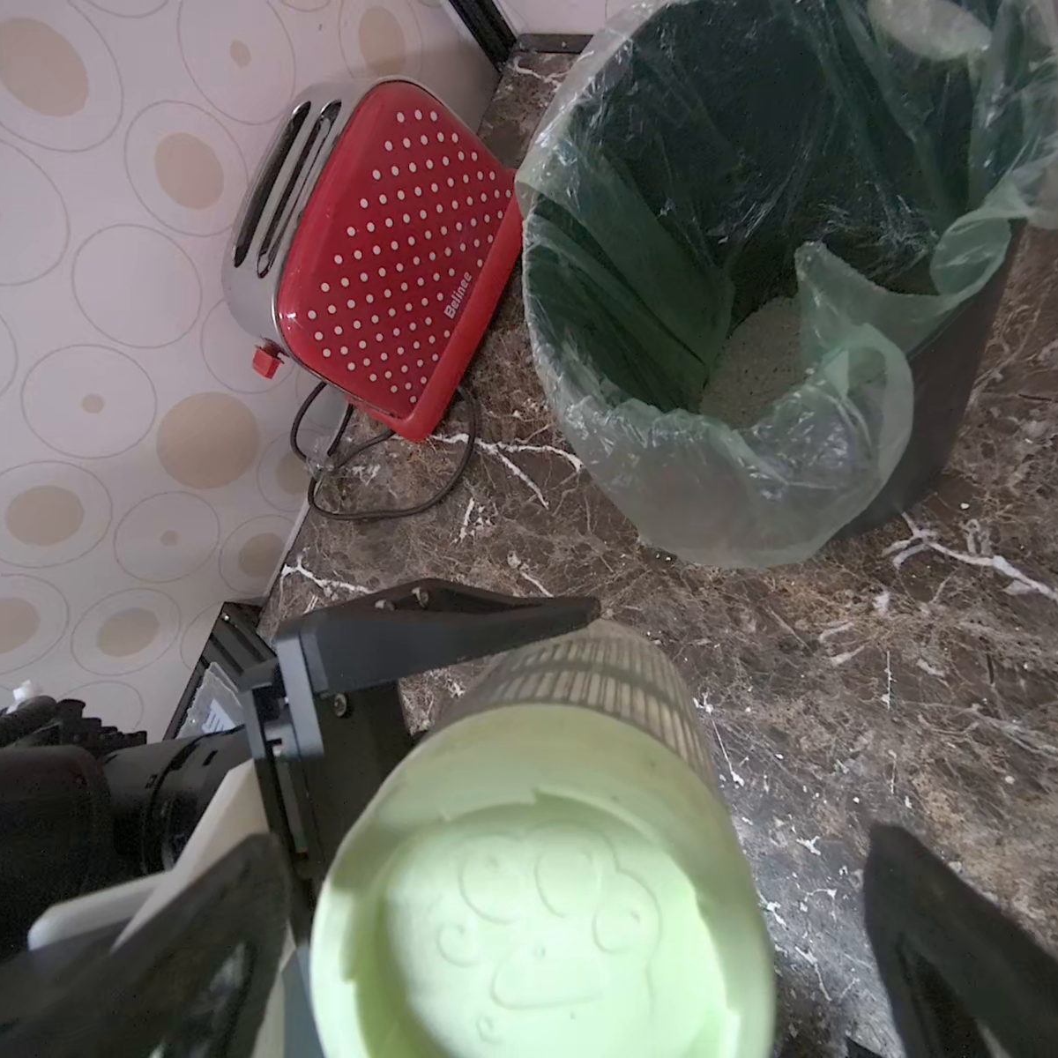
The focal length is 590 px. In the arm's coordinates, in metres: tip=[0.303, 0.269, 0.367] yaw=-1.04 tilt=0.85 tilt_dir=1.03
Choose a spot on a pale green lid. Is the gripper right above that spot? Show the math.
Pale green lid: pixel (535, 906)
Spot straight below the gripper: (577, 863)
Error right in the picture ≈ -0.004 m
Error up in the picture ≈ -0.006 m
Picture right, in the arm's axes = (cos(yaw), sin(yaw)) = (cos(-1.04), sin(-1.04)) = (0.506, -0.862)
Picture up, in the arm's axes = (-sin(yaw), cos(yaw)) = (0.862, 0.506)
Move = error right * picture right + error up * picture up = -0.004 * (0.506, -0.862) + (-0.006) * (0.862, 0.506) = (-0.007, 0.000) m
New position = tip + move = (0.303, 0.269) + (-0.007, 0.000) = (0.296, 0.269) m
Length of the move = sqrt((-0.007)^2 + 0.000^2) = 0.007 m
Lined up (within 0.02 m)? 0.007 < 0.02, so yes
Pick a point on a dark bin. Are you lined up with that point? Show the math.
Dark bin: pixel (738, 512)
Spot straight below the gripper: (577, 863)
Error right in the picture ≈ 0.002 m
Error up in the picture ≈ 0.083 m
Picture right, in the arm's axes = (cos(yaw), sin(yaw)) = (cos(-1.04), sin(-1.04)) = (0.506, -0.862)
Picture up, in the arm's axes = (-sin(yaw), cos(yaw)) = (0.862, 0.506)
Move = error right * picture right + error up * picture up = 0.002 * (0.506, -0.862) + 0.083 * (0.862, 0.506) = (0.073, 0.040) m
New position = tip + move = (0.303, 0.269) + (0.073, 0.040) = (0.376, 0.309) m
Length of the move = sqrt(0.073^2 + 0.040^2) = 0.083 m
Lined up (within 0.02 m)? 0.083 >= 0.02, so no
